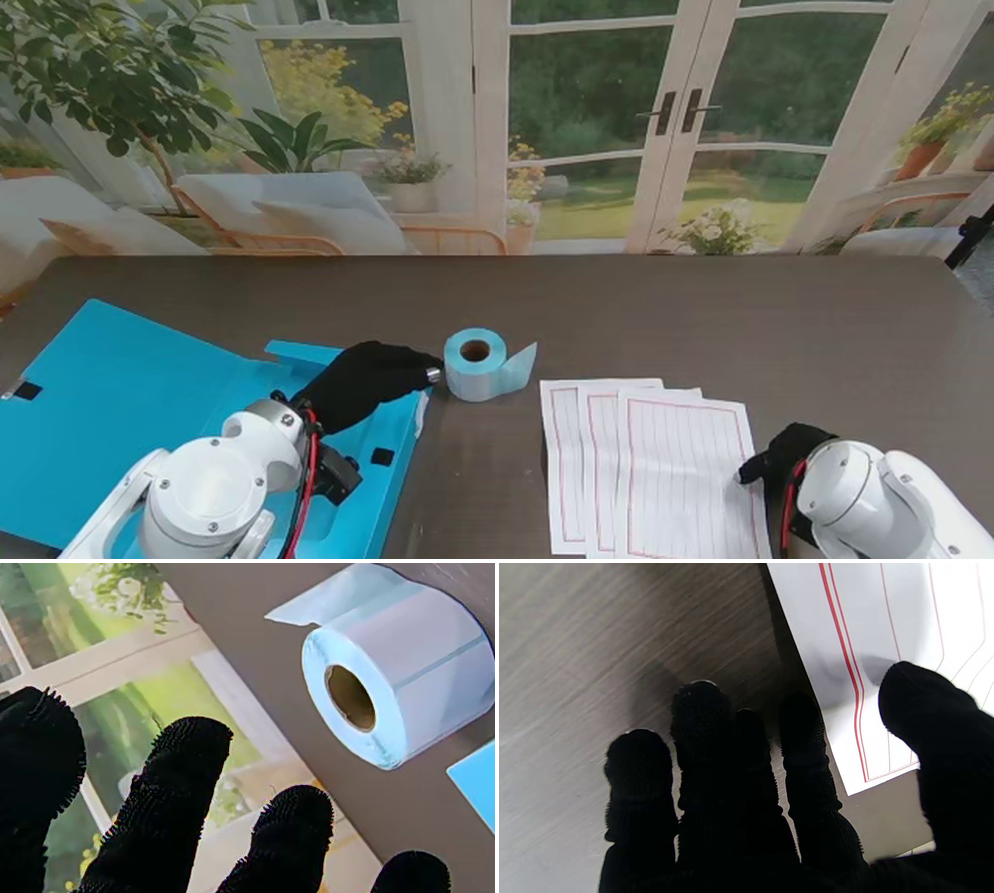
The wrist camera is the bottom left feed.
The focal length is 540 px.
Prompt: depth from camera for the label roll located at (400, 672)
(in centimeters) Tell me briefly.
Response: I'd estimate 26.5 centimeters.

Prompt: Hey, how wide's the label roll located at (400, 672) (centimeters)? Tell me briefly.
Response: I'd say 9.9 centimeters.

